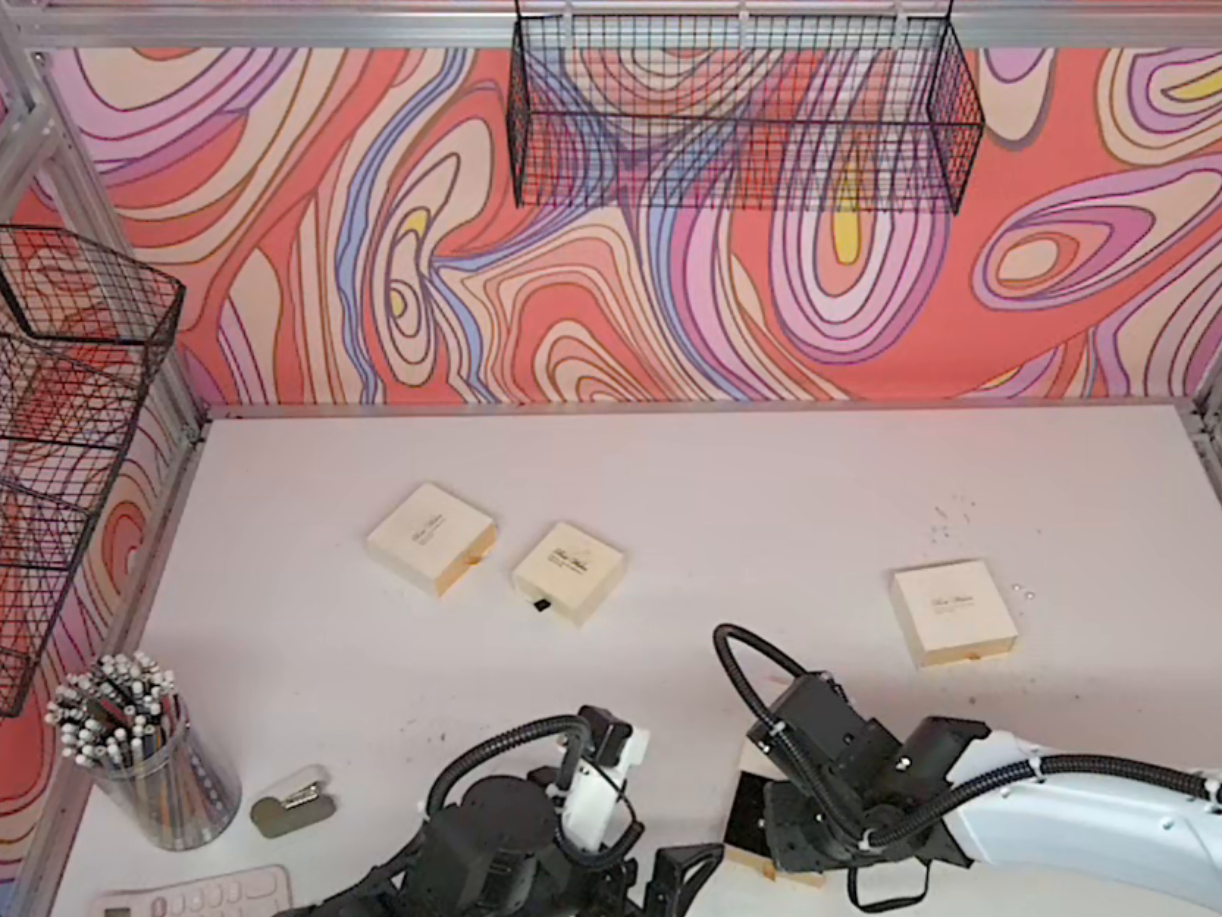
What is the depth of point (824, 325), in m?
1.186
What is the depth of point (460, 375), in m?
1.227
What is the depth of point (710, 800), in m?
0.918
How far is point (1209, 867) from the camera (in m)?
0.487
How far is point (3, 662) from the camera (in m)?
0.651
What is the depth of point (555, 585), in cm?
103.0
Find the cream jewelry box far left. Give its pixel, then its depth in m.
(435, 535), 1.065 m
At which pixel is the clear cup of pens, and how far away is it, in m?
(127, 725), 0.776 m
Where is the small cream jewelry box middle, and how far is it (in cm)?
(567, 570), 104.3 cm
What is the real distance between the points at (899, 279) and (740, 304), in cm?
16.9
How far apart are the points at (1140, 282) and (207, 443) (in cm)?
103.1
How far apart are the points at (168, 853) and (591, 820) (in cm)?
41.8
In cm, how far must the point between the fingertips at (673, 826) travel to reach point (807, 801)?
10.2
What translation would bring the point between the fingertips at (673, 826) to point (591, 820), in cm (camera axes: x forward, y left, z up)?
-9.4, 5.5, 3.1
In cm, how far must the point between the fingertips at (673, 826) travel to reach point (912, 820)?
21.9
